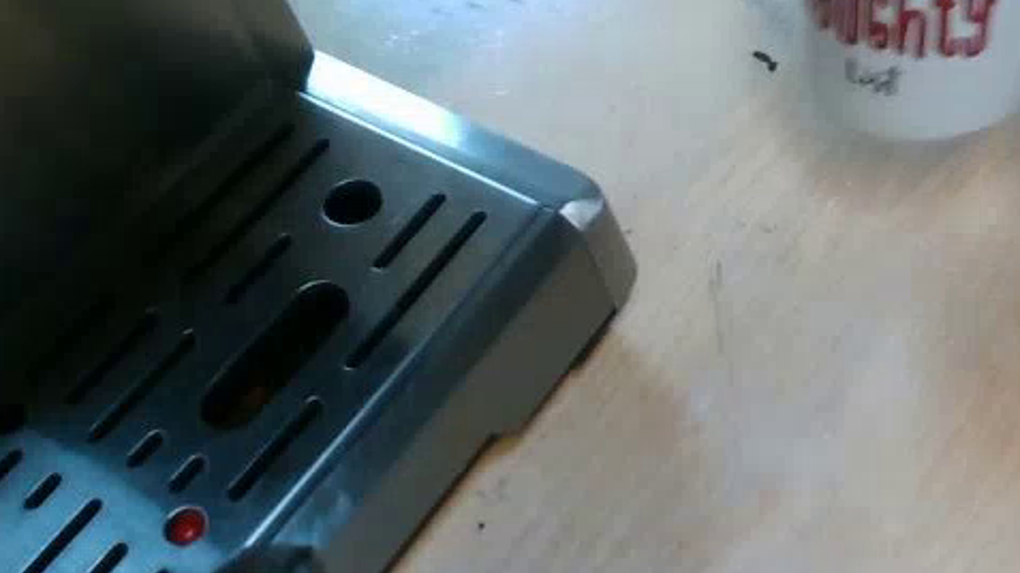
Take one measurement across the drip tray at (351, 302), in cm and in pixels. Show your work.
Actual span ≈ 13.2 cm
Edge pixels: (83, 264), (393, 553)
Span in the image = √((393 − 83)² + (553 − 264)²) = 424 px
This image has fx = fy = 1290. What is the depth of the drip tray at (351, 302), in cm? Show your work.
Distance from the camera = focal length × actual span / span in the image = 1290 × 13.2 / 424 = 40.2 cm
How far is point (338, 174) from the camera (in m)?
0.419
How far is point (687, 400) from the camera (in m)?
0.432
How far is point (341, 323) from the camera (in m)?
0.386
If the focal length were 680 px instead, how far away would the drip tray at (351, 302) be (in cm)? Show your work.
Distance from the camera = focal length × actual span / span in the image = 680 × 13.2 / 424 = 21.2 cm
